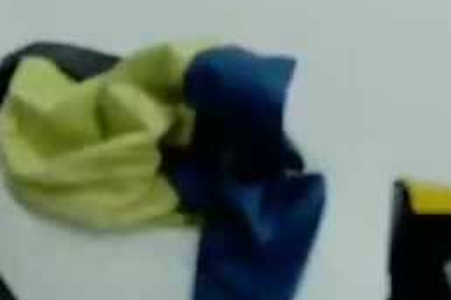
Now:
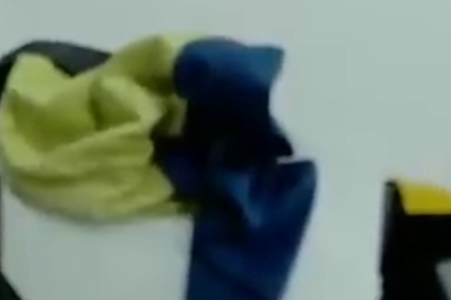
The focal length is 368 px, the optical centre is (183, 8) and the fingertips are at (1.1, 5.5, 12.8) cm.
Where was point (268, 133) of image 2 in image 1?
[279, 146]
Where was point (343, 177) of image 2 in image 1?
[352, 185]
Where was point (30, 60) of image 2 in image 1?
[34, 62]
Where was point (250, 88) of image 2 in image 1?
[262, 99]
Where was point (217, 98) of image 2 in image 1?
[227, 108]
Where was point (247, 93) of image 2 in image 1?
[258, 103]
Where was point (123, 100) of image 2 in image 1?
[129, 108]
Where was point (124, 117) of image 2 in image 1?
[131, 126]
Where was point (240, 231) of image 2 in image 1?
[248, 245]
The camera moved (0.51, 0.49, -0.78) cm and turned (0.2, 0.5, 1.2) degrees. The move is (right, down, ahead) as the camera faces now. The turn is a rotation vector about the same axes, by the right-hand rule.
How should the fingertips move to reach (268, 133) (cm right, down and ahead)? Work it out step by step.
Same point in image 1: (279, 146)
Lens distortion: too large to triangulate
Depth: about 19.4 cm
Right of the camera: about 4.7 cm
Down from the camera: about 7.0 cm
Offset = (right, down, depth) - fingertips = (4.7, 7.0, 19.4) - (1.1, 5.5, 12.8) = (3.6, 1.5, 6.6) cm
Between the fingers? no
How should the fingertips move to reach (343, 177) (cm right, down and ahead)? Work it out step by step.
Same point in image 1: (352, 185)
Lens distortion: too large to triangulate
Depth: about 21.9 cm
Right of the camera: about 11.1 cm
Down from the camera: about 11.7 cm
Offset = (right, down, depth) - fingertips = (11.1, 11.7, 21.9) - (1.1, 5.5, 12.8) = (10.0, 6.2, 9.1) cm
Between the fingers? no
